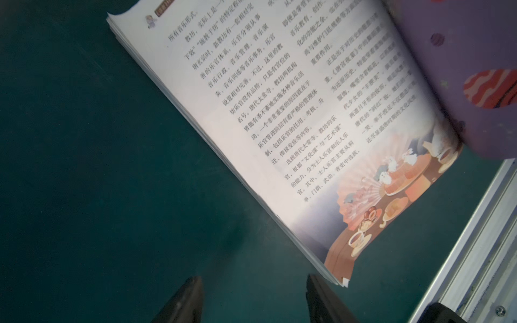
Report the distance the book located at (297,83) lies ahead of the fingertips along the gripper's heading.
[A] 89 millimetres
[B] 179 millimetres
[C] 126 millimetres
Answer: A
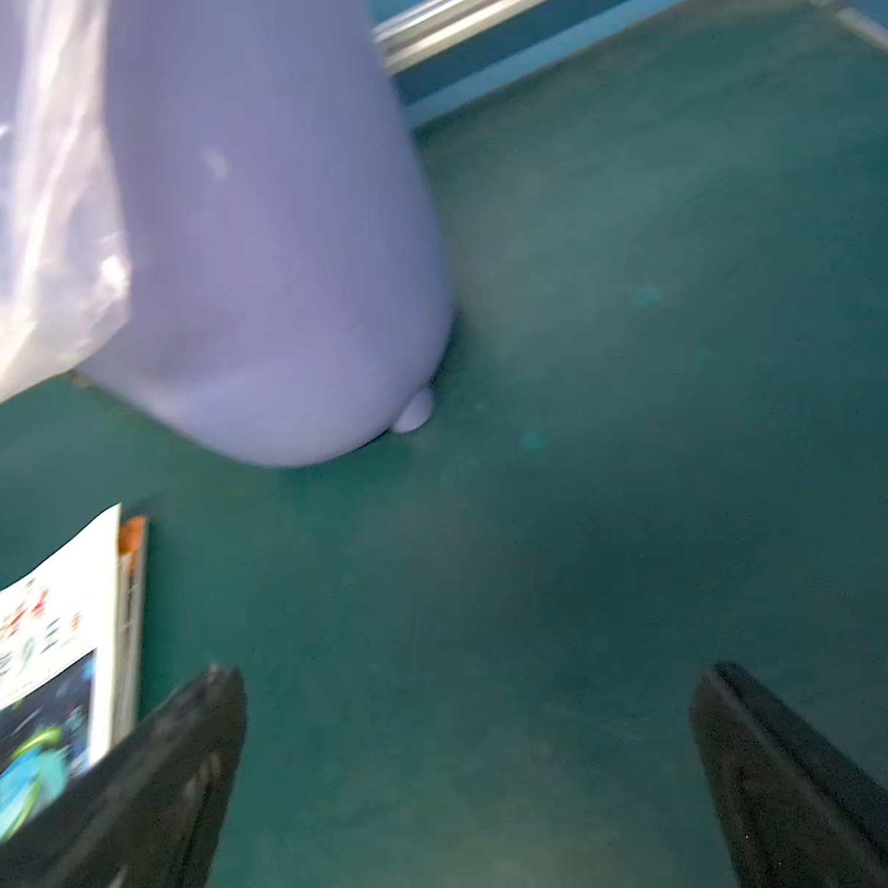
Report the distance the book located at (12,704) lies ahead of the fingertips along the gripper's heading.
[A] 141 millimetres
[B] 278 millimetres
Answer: A
